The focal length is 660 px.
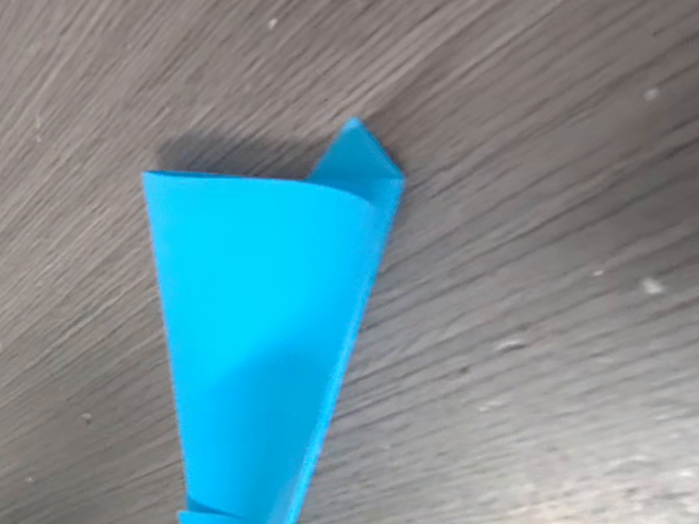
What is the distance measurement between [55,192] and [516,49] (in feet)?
0.51

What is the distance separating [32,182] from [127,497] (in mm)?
114

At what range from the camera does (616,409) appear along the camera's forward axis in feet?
0.48

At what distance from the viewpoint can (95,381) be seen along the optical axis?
231 millimetres

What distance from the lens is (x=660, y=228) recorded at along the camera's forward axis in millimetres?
131

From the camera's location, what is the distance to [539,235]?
0.466ft

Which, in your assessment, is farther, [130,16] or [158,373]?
[158,373]

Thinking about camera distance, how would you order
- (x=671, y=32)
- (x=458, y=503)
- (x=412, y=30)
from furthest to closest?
(x=458, y=503), (x=412, y=30), (x=671, y=32)

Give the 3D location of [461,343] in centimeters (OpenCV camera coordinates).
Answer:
(2.5, 1.7, 15.8)

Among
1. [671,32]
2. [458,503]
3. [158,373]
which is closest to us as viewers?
[671,32]

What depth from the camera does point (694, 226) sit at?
12.9 centimetres

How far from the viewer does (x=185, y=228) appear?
0.616 ft

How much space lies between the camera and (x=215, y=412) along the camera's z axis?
0.20 m

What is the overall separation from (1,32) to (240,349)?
128 millimetres

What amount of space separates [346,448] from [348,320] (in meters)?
0.04

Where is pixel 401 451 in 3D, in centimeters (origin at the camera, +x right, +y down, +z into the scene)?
(1.2, 4.5, 17.5)

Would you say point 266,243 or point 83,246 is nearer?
point 266,243

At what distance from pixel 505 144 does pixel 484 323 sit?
38 mm

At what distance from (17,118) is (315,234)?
122 mm

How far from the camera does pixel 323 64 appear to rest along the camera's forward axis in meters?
0.15

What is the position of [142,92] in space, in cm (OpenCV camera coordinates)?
(-6.1, -4.6, 18.2)

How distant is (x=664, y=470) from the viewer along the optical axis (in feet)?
0.47

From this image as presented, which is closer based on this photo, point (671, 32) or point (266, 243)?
point (671, 32)
